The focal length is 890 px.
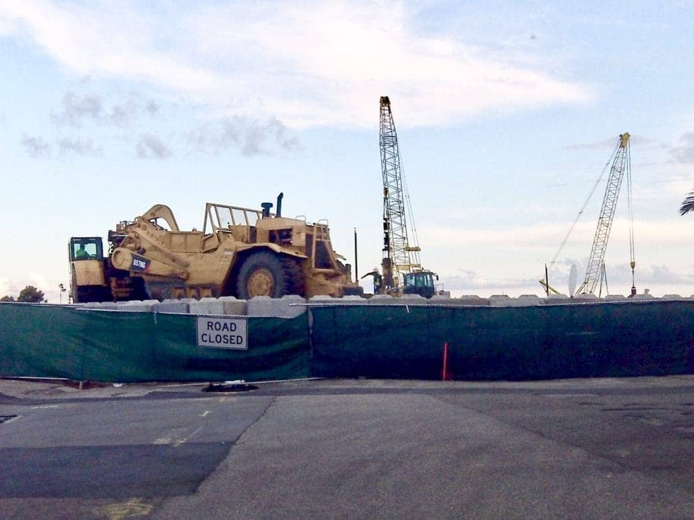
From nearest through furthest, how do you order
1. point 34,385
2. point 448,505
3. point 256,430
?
point 448,505 → point 256,430 → point 34,385

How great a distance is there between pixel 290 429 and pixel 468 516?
428cm

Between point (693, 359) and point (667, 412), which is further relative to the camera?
point (693, 359)

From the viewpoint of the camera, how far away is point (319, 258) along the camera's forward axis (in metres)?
24.0

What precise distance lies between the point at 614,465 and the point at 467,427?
96.4 inches

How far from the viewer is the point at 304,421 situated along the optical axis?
11.3 meters

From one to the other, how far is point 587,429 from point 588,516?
3.78 m

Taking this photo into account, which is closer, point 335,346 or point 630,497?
point 630,497

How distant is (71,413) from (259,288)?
399 inches

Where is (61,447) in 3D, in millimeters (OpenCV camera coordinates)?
(-3118, 2054, 9680)

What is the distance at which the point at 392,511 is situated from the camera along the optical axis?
6.80m

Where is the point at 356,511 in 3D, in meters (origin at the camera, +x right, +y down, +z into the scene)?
(0.07, 1.91, 6.79)

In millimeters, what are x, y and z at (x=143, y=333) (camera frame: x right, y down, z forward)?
(-4005, 1450, 17492)

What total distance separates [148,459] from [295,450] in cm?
149

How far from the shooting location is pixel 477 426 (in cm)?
1055

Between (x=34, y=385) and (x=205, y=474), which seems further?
(x=34, y=385)

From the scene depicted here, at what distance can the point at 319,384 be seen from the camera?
1690 cm

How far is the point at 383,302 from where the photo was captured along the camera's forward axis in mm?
18595

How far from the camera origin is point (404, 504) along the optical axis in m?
6.97

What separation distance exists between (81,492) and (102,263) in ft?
59.1

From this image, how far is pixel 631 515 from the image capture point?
6616 mm

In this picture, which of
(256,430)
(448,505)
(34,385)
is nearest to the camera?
(448,505)

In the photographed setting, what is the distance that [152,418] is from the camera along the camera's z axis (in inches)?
467
